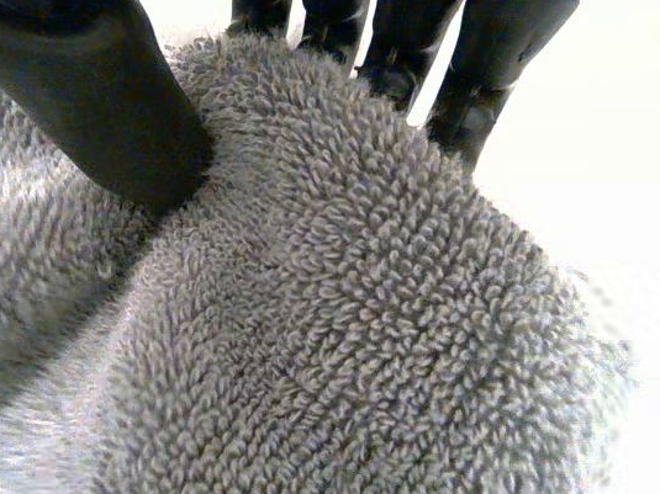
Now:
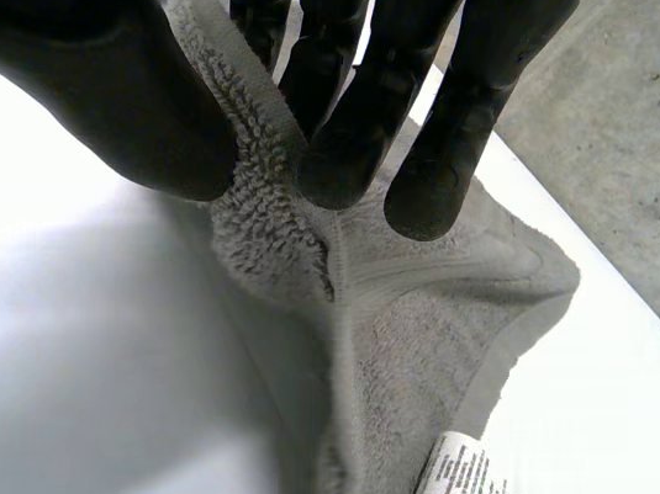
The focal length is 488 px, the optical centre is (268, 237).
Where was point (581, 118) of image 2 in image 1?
out of view
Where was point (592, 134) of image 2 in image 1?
out of view
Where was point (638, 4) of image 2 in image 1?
out of view
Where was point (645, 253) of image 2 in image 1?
out of view
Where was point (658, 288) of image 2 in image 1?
out of view
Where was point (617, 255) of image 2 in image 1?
out of view
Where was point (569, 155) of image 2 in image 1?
out of view
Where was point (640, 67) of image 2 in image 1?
out of view
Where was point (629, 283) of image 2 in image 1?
out of view
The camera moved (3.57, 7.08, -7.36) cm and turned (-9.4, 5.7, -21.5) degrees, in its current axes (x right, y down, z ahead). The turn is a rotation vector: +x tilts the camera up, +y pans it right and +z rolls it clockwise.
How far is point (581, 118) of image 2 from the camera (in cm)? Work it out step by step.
Match in image 1: out of view, so can't triangulate
Depth by eye ≈ 55.5 cm
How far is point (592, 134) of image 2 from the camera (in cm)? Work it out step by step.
Match in image 1: out of view, so can't triangulate
Depth by eye ≈ 54.9 cm
